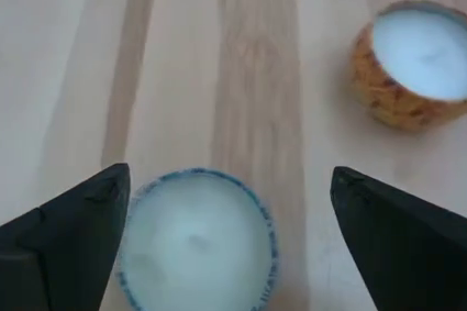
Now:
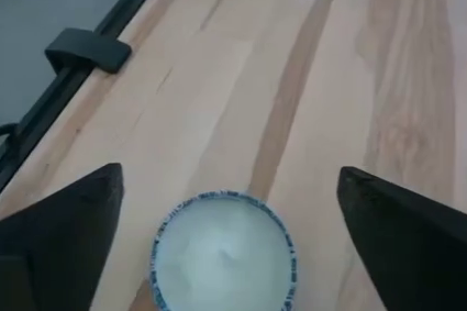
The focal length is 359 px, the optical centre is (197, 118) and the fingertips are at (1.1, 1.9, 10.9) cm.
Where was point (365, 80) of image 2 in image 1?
[209, 0]
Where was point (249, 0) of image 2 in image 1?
out of view
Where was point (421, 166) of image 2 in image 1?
[270, 74]
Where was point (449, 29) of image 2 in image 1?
out of view
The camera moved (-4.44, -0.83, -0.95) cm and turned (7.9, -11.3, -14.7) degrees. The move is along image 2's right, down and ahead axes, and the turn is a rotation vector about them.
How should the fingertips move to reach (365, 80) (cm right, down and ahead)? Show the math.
In image 1: (209, 0)
Lens distortion: small
Corrected for the turn = (209, 0) rotated by (-7.9, 11.3, 14.7) degrees = (303, 65)
Disparity in x = 303 - 365 = -62 px
Pixels from centre = 303 - 197 = 106 px
Depth = (focal length * move right - pixels from centre * move ahead) / disparity = (359 * (-4.44) - 106 * (-0.95)) / (-62) = (-1593.96 - (-100.7)) / (-62) = -1493.26 / (-62) = 24.1 cm
Right of the camera = (x - centre x) * depth / focal length = (365 - 197) * 24.1 / 359 = 11.3 cm
Down from the camera = (y - centre y) * depth / focal length = (80 - 118) * 24.1 / 359 = -2.6 cm
Offset = (right, down, depth) - fingertips = (11.3, -2.6, 24.1) - (1.1, 1.9, 10.9) = (10.2, -4.5, 13.2) cm
Is that point where the fingertips would close? no
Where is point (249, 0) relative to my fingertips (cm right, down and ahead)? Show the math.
In image 1: out of view, so can't triangulate
Depth ≈ 29.2 cm
Right of the camera = (x - centre x) * depth / focal length = (249 - 197) * 29.2 / 359 = 4.2 cm
Down from the camera = (y - centre y) * depth / focal length = (0 - 118) * 29.2 / 359 = -9.6 cm
Offset = (right, down, depth) - fingertips = (4.2, -9.6, 29.2) - (1.1, 1.9, 10.9) = (3.1, -11.5, 18.3) cm
Is that point where the fingertips would close? no
